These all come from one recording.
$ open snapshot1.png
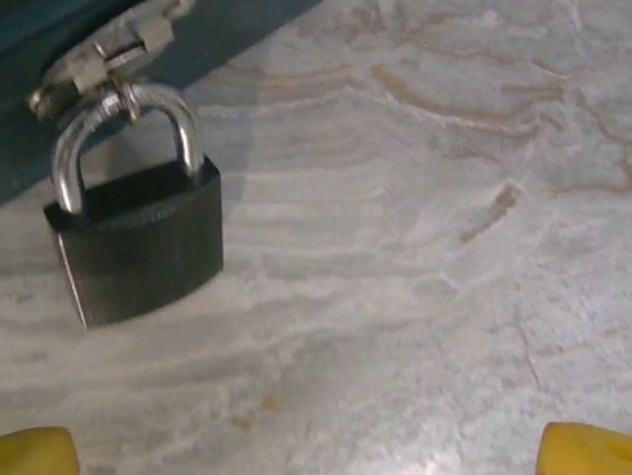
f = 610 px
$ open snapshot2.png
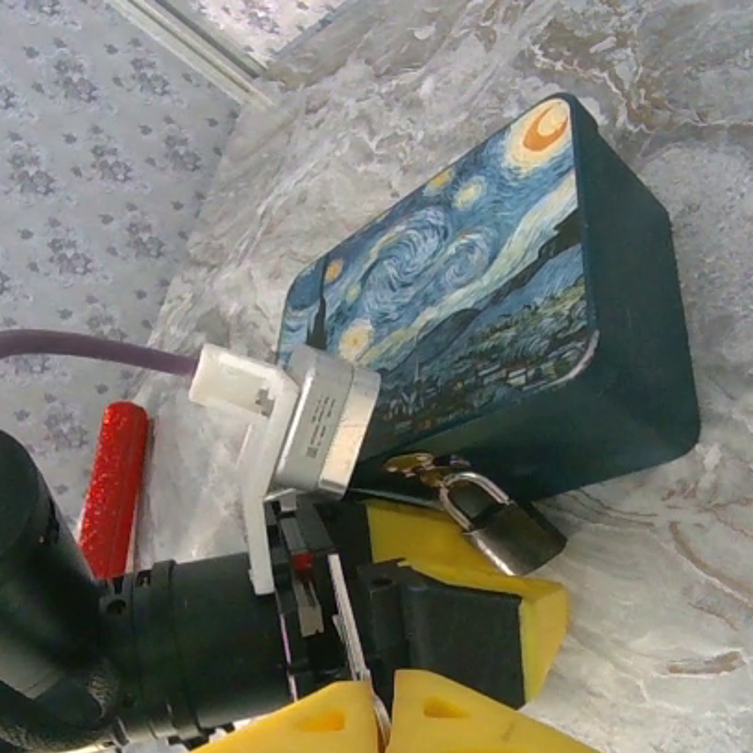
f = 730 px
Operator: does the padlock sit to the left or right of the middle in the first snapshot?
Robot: left
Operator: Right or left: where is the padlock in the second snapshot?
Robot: right
